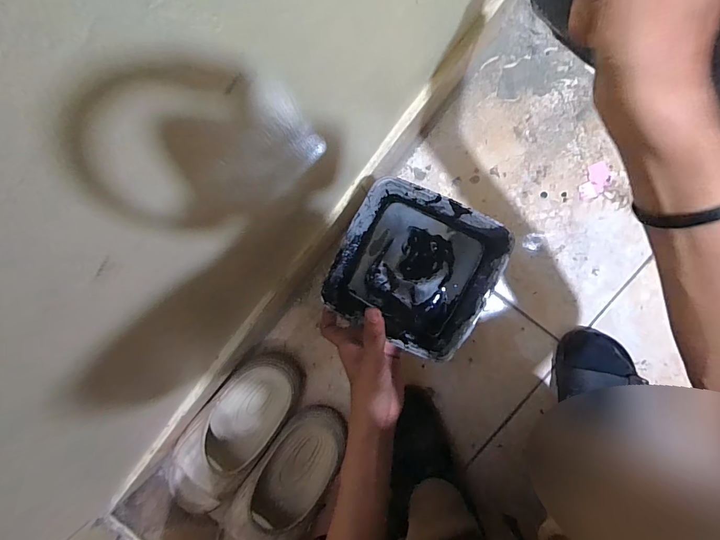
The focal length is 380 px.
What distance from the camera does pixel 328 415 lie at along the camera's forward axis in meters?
0.62

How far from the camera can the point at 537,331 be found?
0.57 meters

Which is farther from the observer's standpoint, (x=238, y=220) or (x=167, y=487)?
(x=167, y=487)

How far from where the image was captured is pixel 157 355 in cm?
39.2

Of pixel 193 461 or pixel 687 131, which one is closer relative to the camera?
pixel 687 131

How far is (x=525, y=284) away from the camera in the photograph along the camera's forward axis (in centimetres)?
57.1

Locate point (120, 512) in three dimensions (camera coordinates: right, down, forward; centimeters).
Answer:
(-35.6, 35.9, 56.7)

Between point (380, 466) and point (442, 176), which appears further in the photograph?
point (442, 176)

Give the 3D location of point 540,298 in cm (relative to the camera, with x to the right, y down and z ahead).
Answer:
(26.8, 4.2, 56.9)

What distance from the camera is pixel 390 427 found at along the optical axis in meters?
0.42

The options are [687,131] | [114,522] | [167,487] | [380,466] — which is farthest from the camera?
[167,487]

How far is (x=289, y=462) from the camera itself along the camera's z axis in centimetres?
59.9

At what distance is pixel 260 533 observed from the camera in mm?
557

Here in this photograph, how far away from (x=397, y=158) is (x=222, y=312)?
1.087 feet

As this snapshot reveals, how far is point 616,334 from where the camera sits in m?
0.56

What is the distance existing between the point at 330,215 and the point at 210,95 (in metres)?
0.34

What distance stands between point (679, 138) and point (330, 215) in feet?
1.14

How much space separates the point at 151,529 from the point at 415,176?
2.187 ft

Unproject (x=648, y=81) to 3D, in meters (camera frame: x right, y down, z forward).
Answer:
(0.154, -0.101, 0.204)

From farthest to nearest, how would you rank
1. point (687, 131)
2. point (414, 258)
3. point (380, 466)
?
point (414, 258) > point (380, 466) > point (687, 131)

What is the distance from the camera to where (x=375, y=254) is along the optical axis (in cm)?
46.5

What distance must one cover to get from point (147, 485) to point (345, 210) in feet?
1.84

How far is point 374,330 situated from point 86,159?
304 mm
